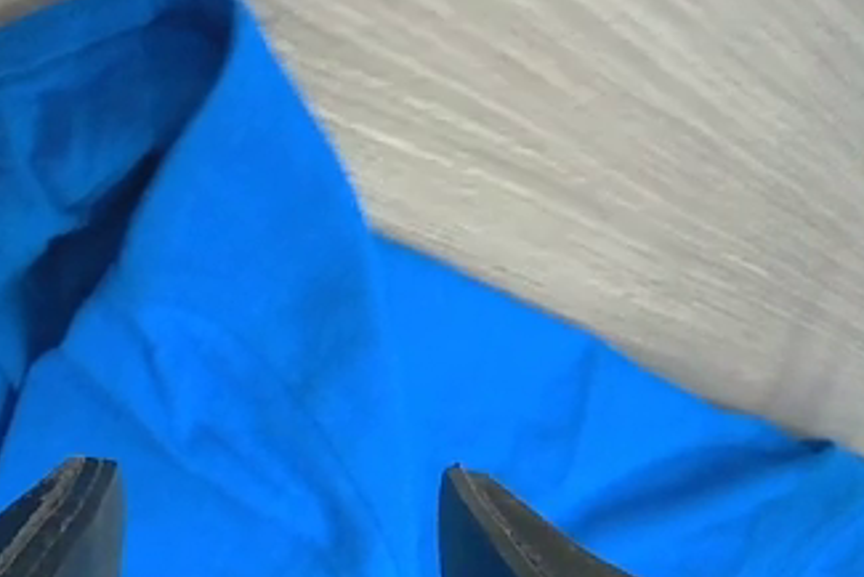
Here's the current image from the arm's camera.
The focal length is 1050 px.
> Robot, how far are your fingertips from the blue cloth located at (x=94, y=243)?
0.085 m
